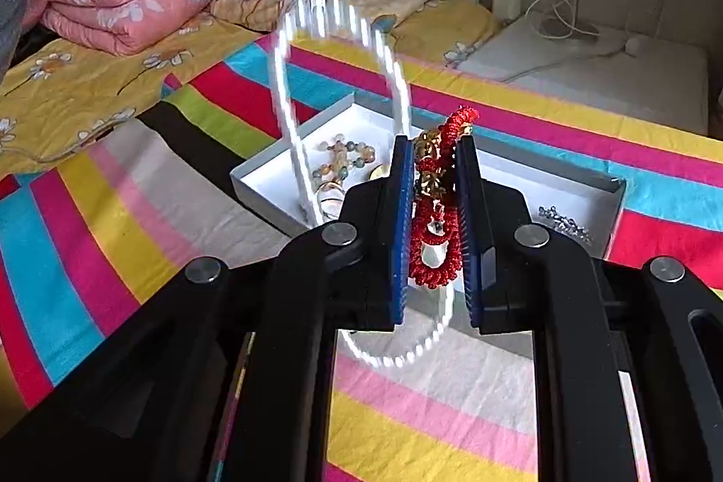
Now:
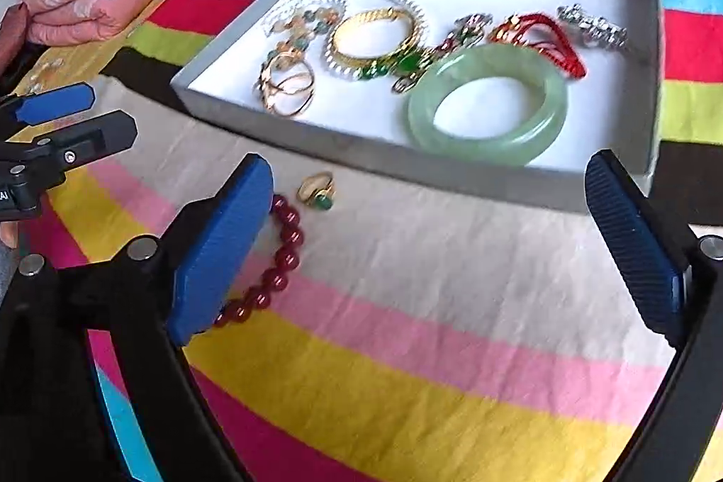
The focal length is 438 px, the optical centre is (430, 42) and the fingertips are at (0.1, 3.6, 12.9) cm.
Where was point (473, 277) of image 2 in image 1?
[455, 373]
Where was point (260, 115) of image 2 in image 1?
[301, 226]
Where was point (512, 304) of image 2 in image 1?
[477, 392]
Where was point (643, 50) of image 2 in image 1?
[596, 244]
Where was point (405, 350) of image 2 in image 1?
[404, 409]
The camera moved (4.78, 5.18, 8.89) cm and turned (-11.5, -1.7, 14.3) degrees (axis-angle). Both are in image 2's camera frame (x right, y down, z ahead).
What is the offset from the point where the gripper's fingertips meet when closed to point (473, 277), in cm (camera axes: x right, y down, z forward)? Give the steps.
In image 1: (455, 373)
Lens distortion: too large to triangulate
Depth by eye ~ 15.5 cm
Right of the camera ~ 1.7 cm
Down from the camera ~ 9.3 cm
From the fingertips = (right, down, depth) - fingertips = (1.7, 9.3, 15.5) - (0.1, 3.6, 12.9) = (1.6, 5.7, 2.6) cm
Between the fingers? no
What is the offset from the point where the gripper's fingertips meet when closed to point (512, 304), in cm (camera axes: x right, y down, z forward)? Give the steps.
In image 1: (477, 392)
Lens distortion: too large to triangulate
Depth by eye ~ 14.2 cm
Right of the camera ~ 3.1 cm
Down from the camera ~ 9.9 cm
From the fingertips = (right, down, depth) - fingertips = (3.1, 9.9, 14.2) - (0.1, 3.6, 12.9) = (3.0, 6.3, 1.3) cm
Between the fingers? no
